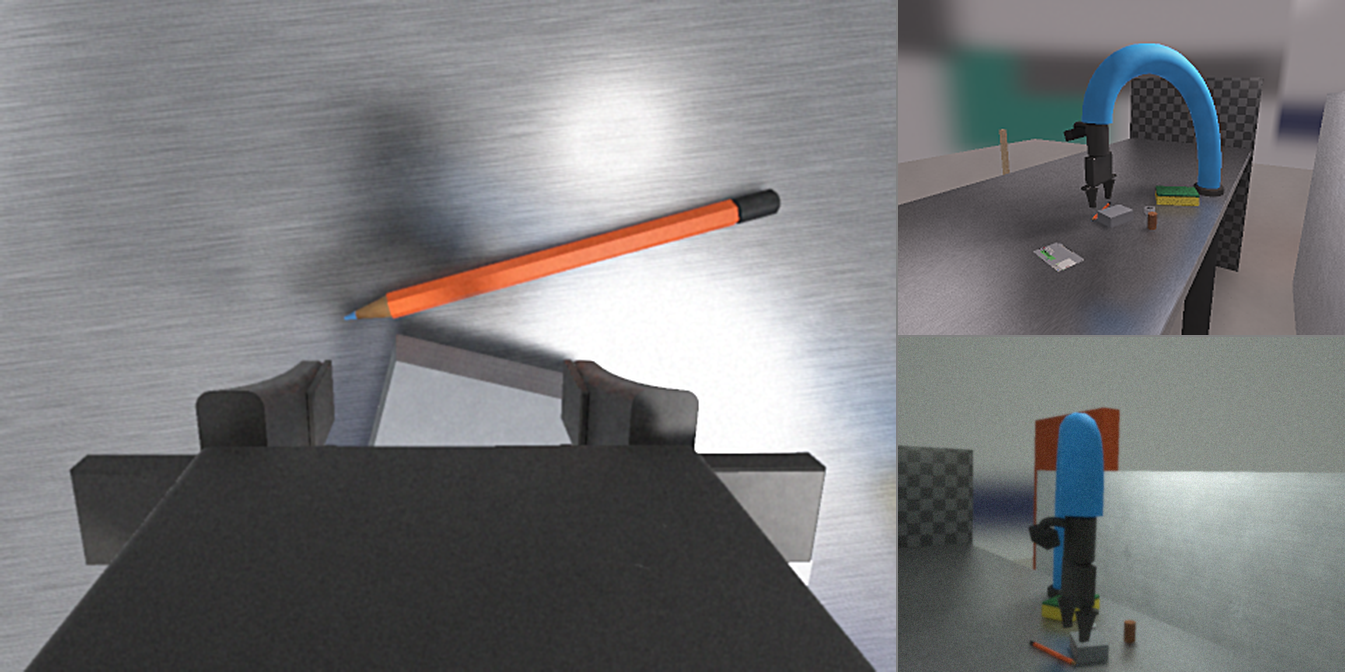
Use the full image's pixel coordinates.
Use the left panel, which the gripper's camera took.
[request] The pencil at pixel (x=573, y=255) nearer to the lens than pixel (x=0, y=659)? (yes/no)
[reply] yes
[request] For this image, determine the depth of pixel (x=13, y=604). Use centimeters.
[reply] about 20.5 cm
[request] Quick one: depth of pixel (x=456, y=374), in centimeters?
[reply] about 16.8 cm
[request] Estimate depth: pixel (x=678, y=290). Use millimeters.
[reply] about 191 mm
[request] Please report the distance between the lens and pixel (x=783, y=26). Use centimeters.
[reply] about 17.3 cm
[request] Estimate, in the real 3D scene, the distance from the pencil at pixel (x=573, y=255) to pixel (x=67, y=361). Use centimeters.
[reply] about 14.2 cm
